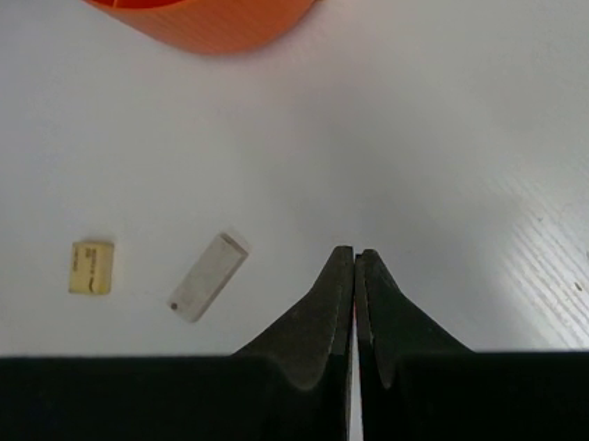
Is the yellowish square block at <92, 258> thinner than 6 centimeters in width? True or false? true
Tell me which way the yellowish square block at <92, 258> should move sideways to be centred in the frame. right
